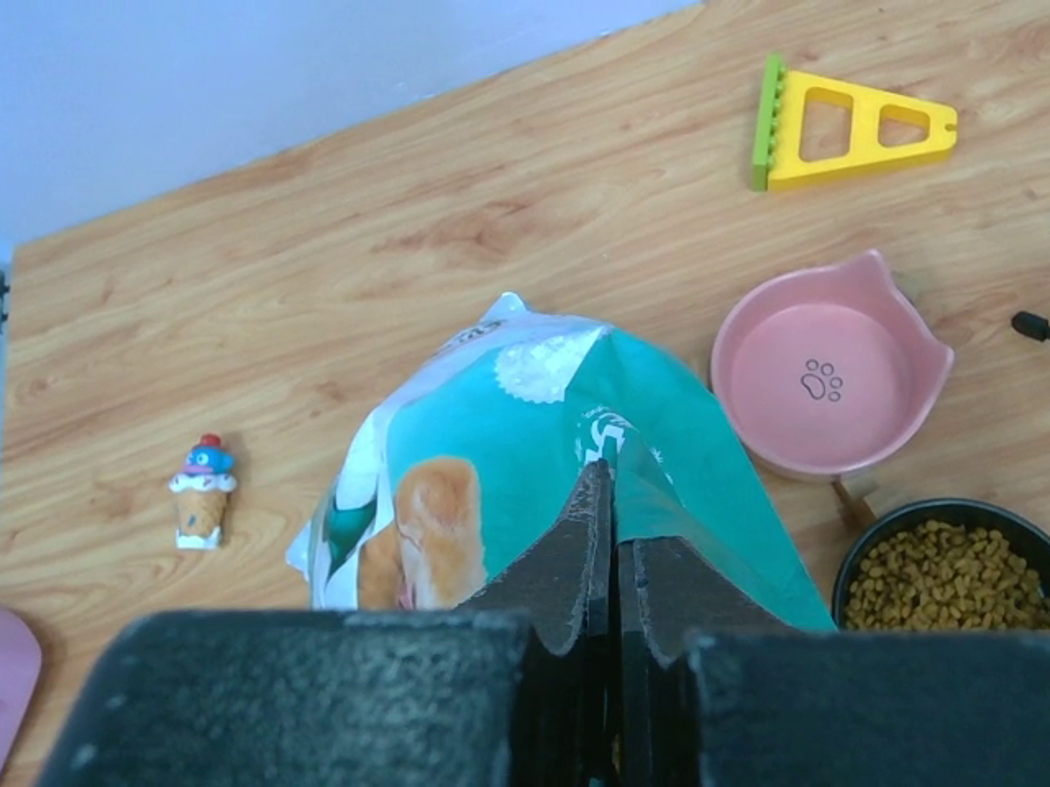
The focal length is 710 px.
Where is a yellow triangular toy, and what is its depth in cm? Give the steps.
Position in the image: (785, 171)
Opposite edges: (758, 121), (952, 146)
Apparent size = √((952 - 758)² + (146 - 121)²) = 196 px
True size ≈ 13.2 cm
Depth = focal length × true size / apparent size = 710 × 13.2 / 196 = 47.8 cm
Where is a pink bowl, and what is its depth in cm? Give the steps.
Position in the image: (827, 359)
Opposite edges: (763, 285), (891, 453)
Apparent size = √((891 - 763)² + (453 - 285)²) = 211 px
True size ≈ 12.5 cm
Depth = focal length × true size / apparent size = 710 × 12.5 / 211 = 42.1 cm
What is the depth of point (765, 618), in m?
0.074
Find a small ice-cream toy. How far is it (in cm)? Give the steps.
Position in the image: (200, 484)
Opposite edges: (202, 436), (202, 548)
Apparent size = 548 - 436 = 112 px
True size ≈ 7.7 cm
Depth = focal length × true size / apparent size = 710 × 7.7 / 112 = 48.8 cm
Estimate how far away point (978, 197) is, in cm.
47.9
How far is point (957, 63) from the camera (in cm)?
51.6
